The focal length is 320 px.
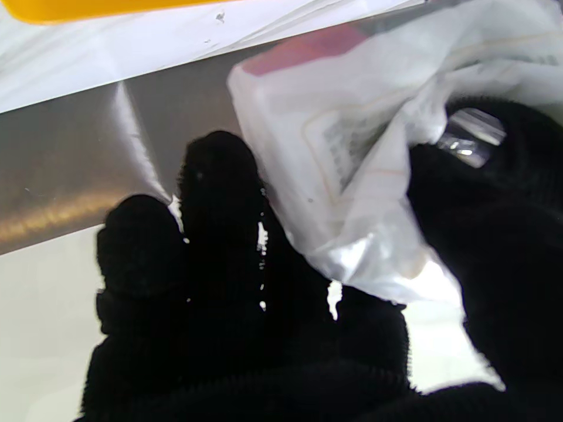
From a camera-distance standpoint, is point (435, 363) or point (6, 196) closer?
point (6, 196)

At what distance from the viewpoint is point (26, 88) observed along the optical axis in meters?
0.361

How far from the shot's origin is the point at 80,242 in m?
0.435

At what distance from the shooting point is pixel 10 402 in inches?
16.44

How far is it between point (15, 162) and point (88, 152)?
9.0cm

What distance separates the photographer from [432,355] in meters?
0.564

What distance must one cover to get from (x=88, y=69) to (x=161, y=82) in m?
0.104

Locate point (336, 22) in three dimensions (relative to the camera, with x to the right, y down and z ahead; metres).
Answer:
(0.085, -0.290, 0.492)

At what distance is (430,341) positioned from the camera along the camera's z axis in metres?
0.564

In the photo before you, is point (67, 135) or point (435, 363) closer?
point (67, 135)

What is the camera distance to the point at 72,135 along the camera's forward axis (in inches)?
17.01

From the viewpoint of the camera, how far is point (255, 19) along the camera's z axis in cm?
38.6

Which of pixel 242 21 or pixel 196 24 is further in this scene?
pixel 242 21

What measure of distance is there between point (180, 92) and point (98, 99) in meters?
0.111

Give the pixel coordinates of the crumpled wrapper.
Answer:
[376, 153]

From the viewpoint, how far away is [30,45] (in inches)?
11.04

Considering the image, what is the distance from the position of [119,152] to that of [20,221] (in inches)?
6.14

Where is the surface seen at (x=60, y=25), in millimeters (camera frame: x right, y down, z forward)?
(-186, -157, 268)
